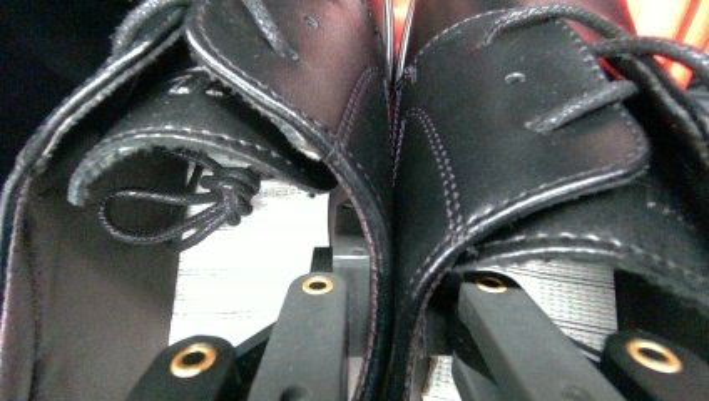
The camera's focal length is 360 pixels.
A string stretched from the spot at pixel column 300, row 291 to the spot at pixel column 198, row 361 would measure 2 cm.
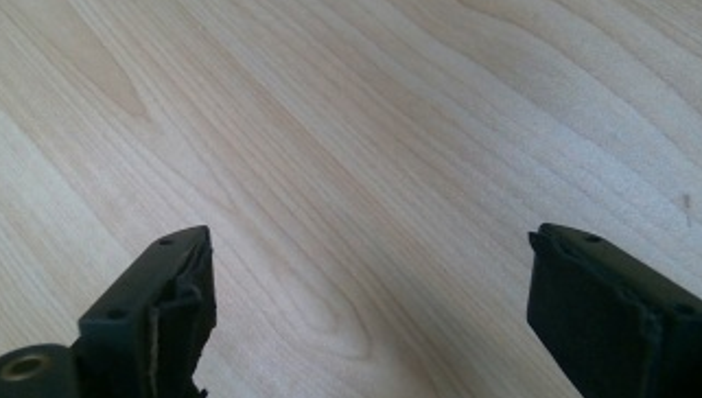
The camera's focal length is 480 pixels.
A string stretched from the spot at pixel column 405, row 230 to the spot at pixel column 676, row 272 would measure 8 cm.
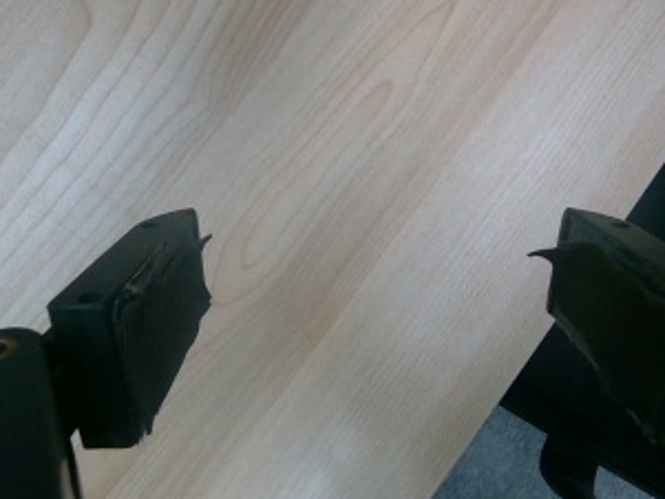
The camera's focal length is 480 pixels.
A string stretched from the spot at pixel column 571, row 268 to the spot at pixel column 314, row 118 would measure 15 cm.
